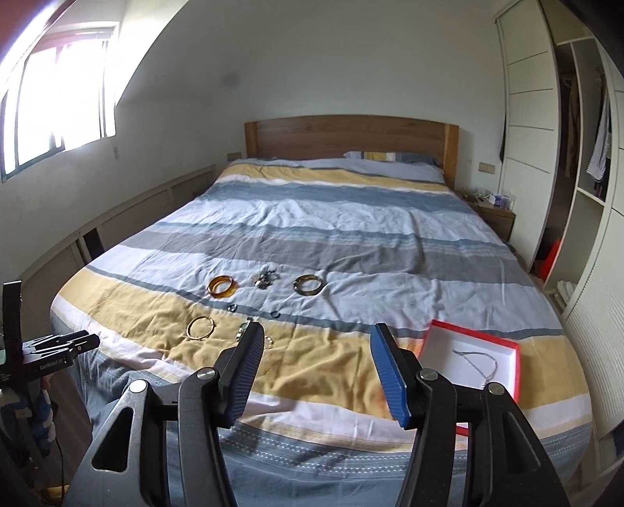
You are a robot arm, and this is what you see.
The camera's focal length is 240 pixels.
Q: What's the z-distance of the spot at pixel (507, 185) from the camera? [feet] Round it. Use a full sentence.
A: Relative to the camera, the spot at pixel (507, 185) sits at a depth of 5 feet.
Q: So how far is the spot at pixel (396, 106) from the spot at pixel (507, 185)? [feet] Round it. Use a full sentence.
A: The distance separating the spot at pixel (396, 106) and the spot at pixel (507, 185) is roughly 4 feet.
Q: closer to camera: the spot at pixel (396, 106) or the spot at pixel (257, 264)? Use a full sentence.
A: Of the spot at pixel (257, 264) and the spot at pixel (396, 106), the one nearer the lens is the spot at pixel (257, 264).
Q: Is it the spot at pixel (146, 268) or the spot at pixel (157, 89) that's closer to the camera? Use a full sentence.
A: Between the spot at pixel (146, 268) and the spot at pixel (157, 89), the one more in the foreground is the spot at pixel (146, 268).
Q: Please report the distance between the lens and the spot at pixel (165, 162). [feet] Round it. Use a full sentence.
A: The estimated depth of the spot at pixel (165, 162) from the camera is 5 feet.
Q: From this vantage point, how far off is the spot at pixel (257, 213)? [feet] Round it. Use a full sentence.
A: Relative to the camera, the spot at pixel (257, 213) sits at a depth of 3 feet.
Q: Judging from the image, how far is the spot at pixel (257, 213) from the spot at pixel (146, 268)? [feet] Round it. Use a full sentence.
A: As the crow flies, the spot at pixel (257, 213) to the spot at pixel (146, 268) is 2 feet.
